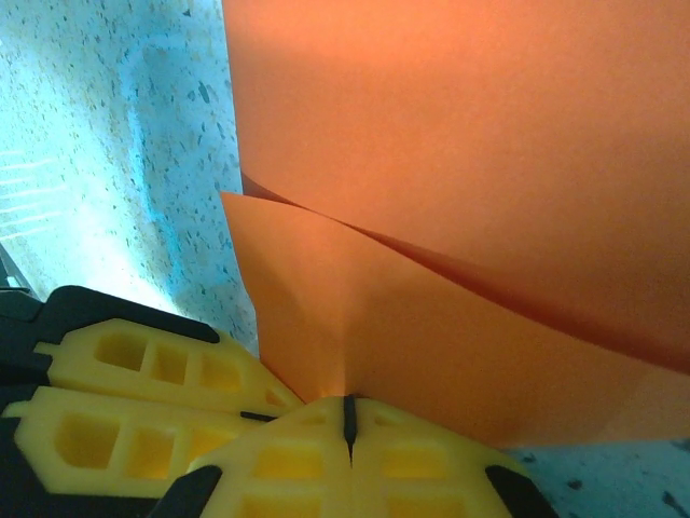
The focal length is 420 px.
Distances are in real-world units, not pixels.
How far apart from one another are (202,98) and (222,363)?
0.209 feet

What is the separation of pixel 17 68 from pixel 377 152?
221 millimetres

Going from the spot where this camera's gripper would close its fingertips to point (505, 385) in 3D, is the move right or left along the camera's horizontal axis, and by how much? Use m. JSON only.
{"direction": "right", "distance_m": 0.022}

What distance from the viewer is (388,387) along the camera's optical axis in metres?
0.08

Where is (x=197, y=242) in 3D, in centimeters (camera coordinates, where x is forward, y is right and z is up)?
(12.3, -4.4, 0.6)

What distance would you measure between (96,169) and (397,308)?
149 millimetres

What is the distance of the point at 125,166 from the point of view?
0.14 meters

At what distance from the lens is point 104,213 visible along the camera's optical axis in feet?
0.58

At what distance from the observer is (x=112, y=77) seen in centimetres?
12.7

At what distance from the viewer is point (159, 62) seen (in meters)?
0.10

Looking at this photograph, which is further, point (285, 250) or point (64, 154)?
point (64, 154)

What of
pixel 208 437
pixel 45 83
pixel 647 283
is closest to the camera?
pixel 647 283

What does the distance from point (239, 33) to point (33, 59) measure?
153 mm

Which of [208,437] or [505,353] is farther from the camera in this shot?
[208,437]

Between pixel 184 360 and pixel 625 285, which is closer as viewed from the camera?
pixel 625 285

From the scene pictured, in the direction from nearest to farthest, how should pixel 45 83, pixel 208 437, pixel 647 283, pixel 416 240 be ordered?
pixel 647 283, pixel 416 240, pixel 208 437, pixel 45 83

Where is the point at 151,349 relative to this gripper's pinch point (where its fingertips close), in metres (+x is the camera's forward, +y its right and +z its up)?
(0.005, -0.047, 0.015)

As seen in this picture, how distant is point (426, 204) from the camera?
0.06m

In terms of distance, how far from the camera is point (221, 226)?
4.34 inches

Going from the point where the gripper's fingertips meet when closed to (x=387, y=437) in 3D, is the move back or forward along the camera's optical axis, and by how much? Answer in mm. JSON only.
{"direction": "back", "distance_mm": 22}

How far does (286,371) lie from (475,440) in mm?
54

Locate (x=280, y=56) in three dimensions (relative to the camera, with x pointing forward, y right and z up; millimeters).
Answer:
(74, -12, 37)

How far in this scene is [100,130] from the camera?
0.488ft

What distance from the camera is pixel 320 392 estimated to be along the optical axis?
0.10 meters

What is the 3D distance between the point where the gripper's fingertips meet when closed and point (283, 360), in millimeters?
25

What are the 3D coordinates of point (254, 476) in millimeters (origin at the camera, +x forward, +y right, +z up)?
(63, -14, -32)
